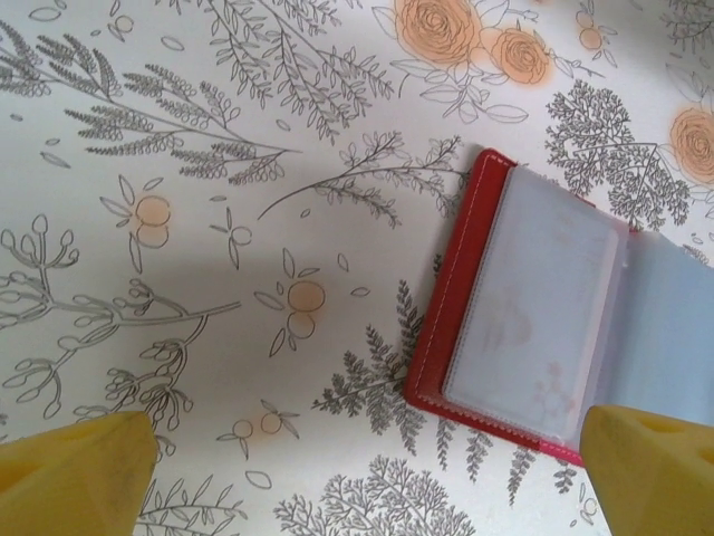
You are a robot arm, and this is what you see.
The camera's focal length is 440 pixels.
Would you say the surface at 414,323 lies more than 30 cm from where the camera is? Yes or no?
No.

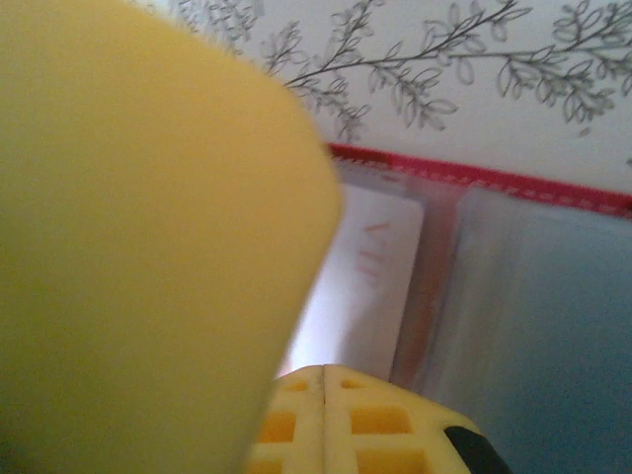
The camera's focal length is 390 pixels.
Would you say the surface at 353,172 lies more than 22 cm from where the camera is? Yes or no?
No.

